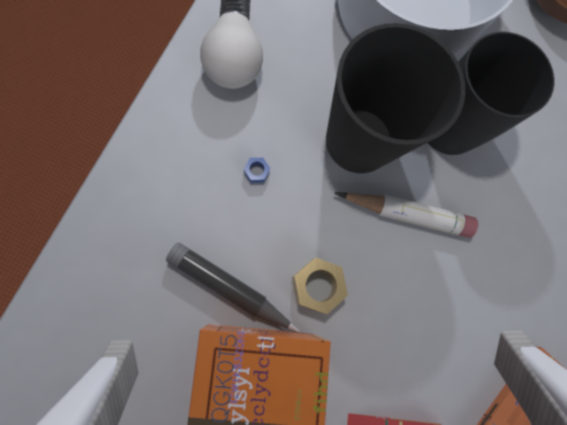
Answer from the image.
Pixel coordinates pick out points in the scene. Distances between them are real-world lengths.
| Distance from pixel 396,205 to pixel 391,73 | 11 cm |
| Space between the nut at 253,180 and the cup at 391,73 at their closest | 5 cm |
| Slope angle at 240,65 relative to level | 49 degrees |
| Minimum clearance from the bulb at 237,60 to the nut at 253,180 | 6 cm |
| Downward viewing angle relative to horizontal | 77 degrees |
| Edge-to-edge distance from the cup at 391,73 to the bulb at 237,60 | 7 cm |
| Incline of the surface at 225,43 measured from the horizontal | 15 degrees |
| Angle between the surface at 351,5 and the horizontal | 85 degrees |
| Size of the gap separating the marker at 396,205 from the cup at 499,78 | 5 cm |
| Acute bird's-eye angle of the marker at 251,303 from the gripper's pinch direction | 33 degrees |
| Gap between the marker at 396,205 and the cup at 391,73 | 2 cm |
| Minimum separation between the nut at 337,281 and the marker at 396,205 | 6 cm |
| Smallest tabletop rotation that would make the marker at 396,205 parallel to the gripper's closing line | 15 degrees |
